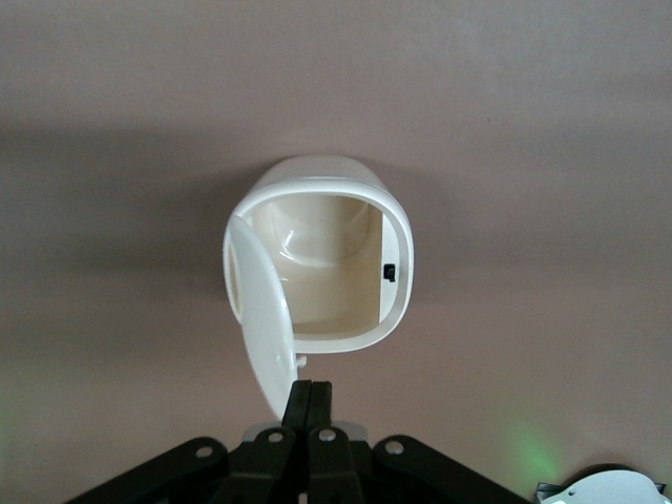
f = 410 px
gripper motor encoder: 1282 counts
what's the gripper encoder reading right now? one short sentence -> The gripper motor encoder reads 1282 counts.
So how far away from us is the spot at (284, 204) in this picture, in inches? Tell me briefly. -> Approximately 15 inches.
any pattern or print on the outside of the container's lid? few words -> None, plain and glossy
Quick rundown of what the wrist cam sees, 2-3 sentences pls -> A small rounded container with its hinged lid swung open sits on a plain surface, and it looks empty. The black gripper fingers come in from the bottom edge, near the lid. Part of another rounded object shows at the bottom right, with a faint green glow beside it.
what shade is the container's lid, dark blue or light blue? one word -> White
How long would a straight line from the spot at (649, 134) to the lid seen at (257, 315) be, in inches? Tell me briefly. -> Somewhere around 16 inches.
